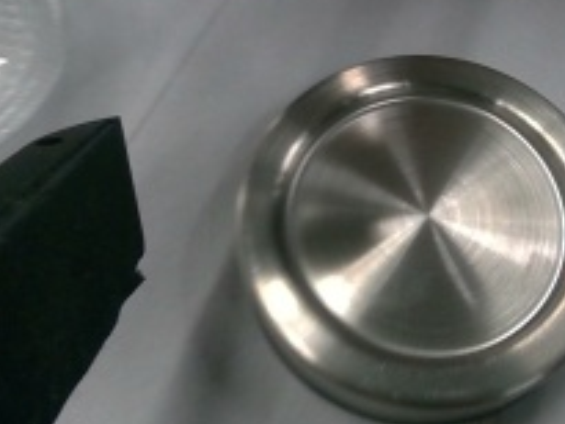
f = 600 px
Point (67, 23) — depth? 16 centimeters
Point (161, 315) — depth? 13 centimeters
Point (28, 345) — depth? 7 centimeters
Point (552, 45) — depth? 14 centimeters
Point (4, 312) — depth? 7 centimeters
